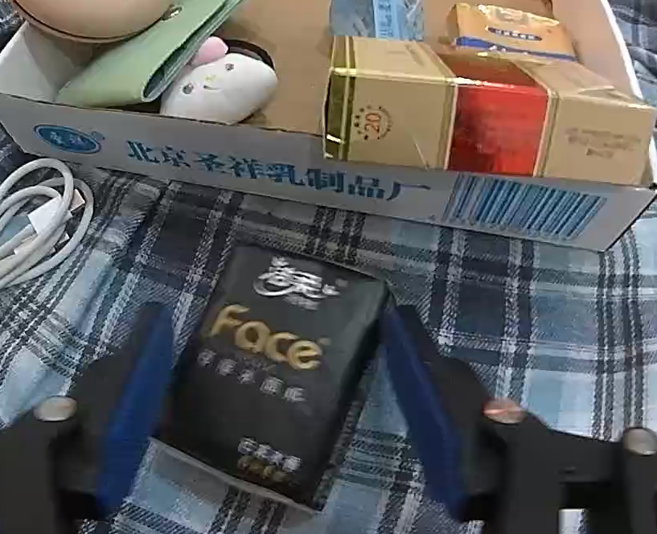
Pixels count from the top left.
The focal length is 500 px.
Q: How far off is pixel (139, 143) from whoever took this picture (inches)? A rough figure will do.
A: Around 6 inches
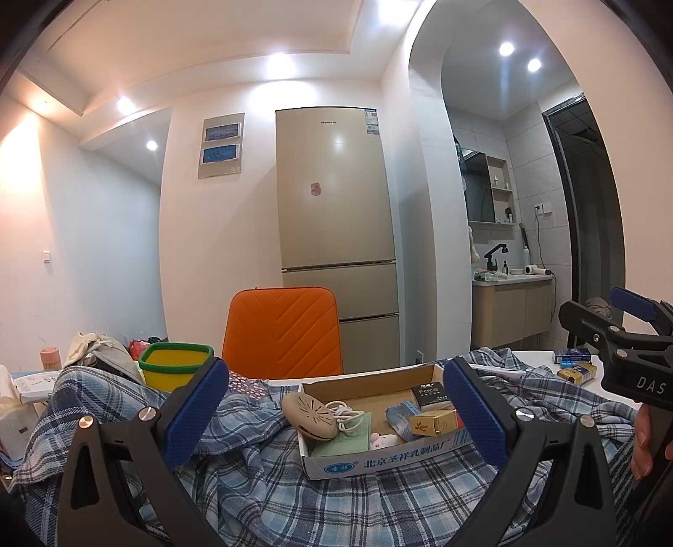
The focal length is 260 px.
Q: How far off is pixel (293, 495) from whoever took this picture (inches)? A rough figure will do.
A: Around 8 inches
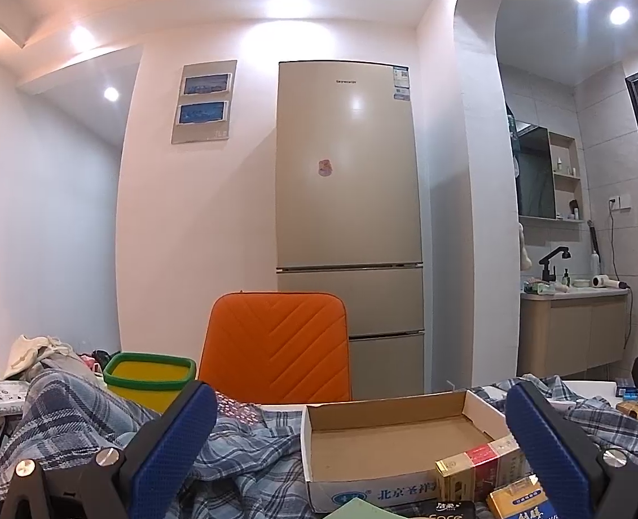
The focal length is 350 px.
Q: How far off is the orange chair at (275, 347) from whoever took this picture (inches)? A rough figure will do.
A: Around 30 inches
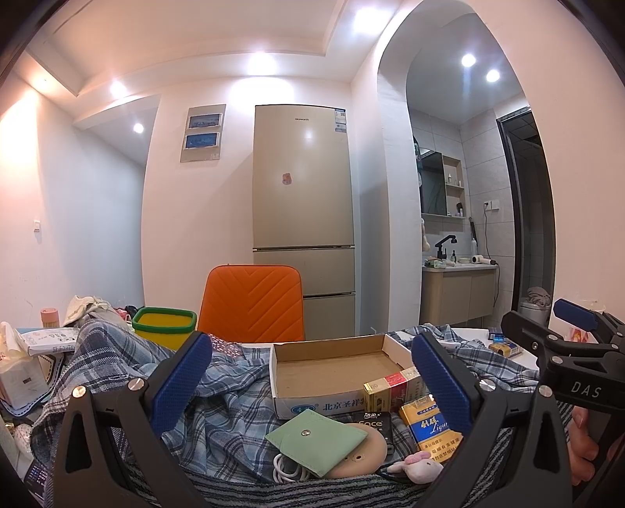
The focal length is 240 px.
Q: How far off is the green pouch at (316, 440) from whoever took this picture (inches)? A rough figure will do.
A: Around 8 inches
